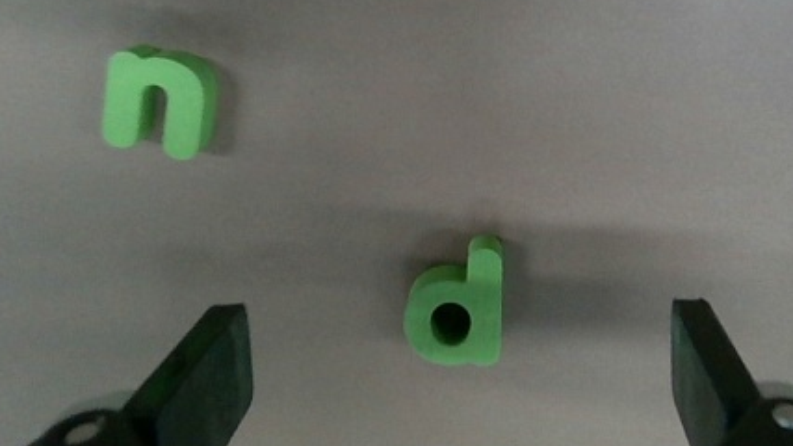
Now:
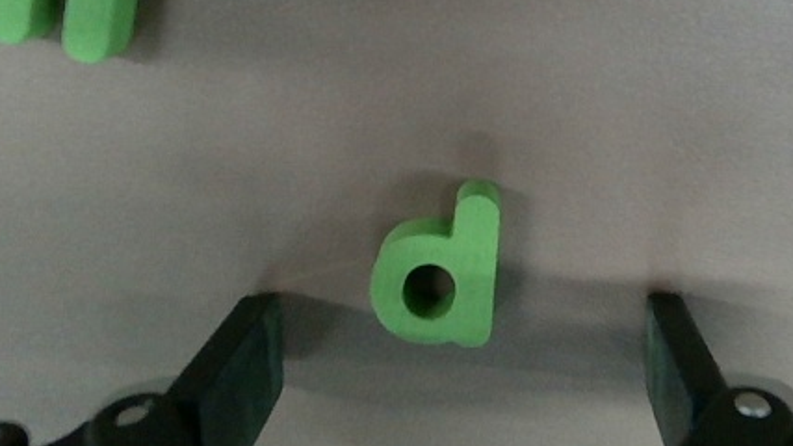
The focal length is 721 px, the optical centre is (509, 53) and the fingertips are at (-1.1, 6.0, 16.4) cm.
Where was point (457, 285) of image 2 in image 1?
[471, 318]
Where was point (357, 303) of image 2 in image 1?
[394, 337]
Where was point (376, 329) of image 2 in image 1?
[410, 358]
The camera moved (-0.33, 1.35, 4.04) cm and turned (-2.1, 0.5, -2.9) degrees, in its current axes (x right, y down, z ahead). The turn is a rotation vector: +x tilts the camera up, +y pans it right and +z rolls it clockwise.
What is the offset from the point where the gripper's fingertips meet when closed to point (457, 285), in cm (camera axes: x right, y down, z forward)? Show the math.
Match in image 1: (471, 318)
Lens distortion: small
Corrected for the turn = (471, 318) rotated by (2.1, -0.5, 2.9) degrees = (453, 286)
Shift in x = 453 - 457 = -4 px, too small to triangulate
Depth by eye ≈ 13.5 cm
Right of the camera = (x - centre x) × depth / focal length = (457 - 509) × 13.5 / 721 = -1.0 cm
Down from the camera = (y - centre y) × depth / focal length = (285 - 53) × 13.5 / 721 = 4.3 cm
From the fingertips = (right, down, depth) - fingertips = (-1.0, 4.3, 13.5) - (-1.1, 6.0, 16.4) = (0.1, -1.7, -2.9) cm
Would the fingertips close on that exact spot? no
